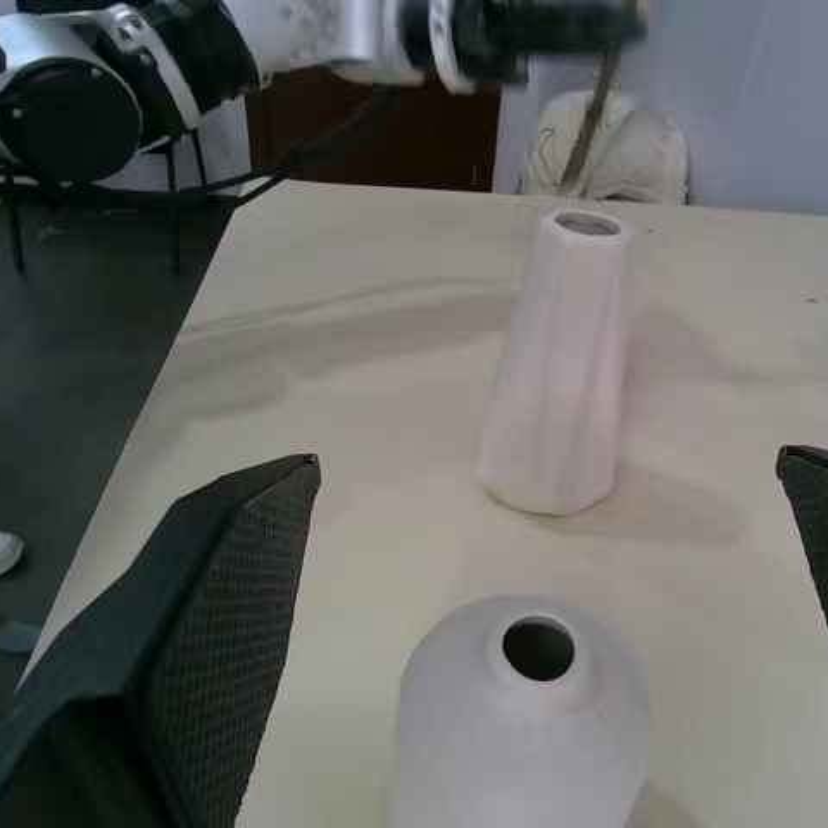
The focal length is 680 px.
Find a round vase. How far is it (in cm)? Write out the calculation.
Position in the image: (520, 727)
Edge pixels: (399, 711), (647, 711)
Span in pixels = 647 - 399 = 248 px
Real span ~ 6.4 cm
Distance = focal length * real span / span in pixels = 680 * 6.4 / 248 = 17.5 cm
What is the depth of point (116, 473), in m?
0.335
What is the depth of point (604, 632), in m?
0.186
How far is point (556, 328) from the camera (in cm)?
29.9
